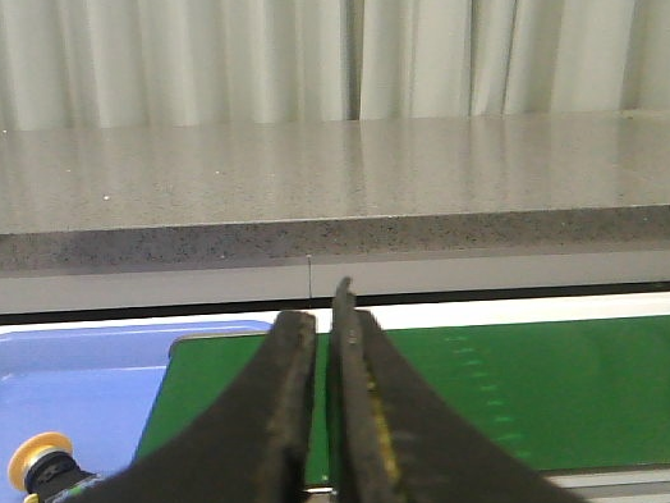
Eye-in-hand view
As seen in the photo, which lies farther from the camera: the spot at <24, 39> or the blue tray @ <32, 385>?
The more distant is the spot at <24, 39>.
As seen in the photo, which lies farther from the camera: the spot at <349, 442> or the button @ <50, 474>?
The more distant is the button @ <50, 474>.
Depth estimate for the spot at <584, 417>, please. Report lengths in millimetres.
Close to 354 millimetres.
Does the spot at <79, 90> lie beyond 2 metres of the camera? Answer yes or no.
no
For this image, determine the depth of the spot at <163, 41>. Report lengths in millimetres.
Estimated at 1129 millimetres.
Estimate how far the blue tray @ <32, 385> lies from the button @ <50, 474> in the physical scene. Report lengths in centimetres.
17.0 centimetres or so.
